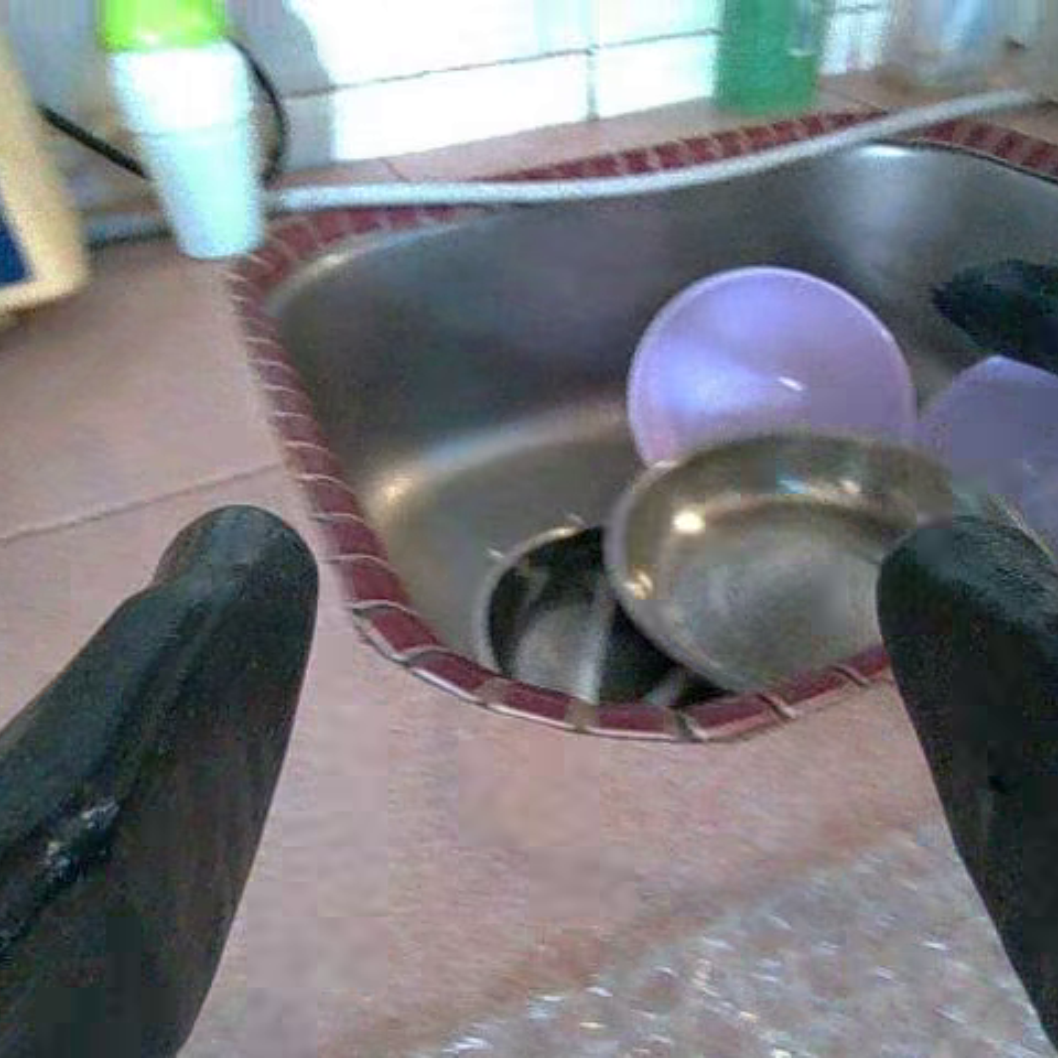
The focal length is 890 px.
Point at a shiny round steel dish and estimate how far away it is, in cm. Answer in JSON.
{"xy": [746, 545], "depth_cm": 37.4}
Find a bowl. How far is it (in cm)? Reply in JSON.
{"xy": [757, 351], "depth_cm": 46.3}
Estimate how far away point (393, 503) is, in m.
0.45
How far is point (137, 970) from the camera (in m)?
0.06
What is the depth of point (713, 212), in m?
0.49
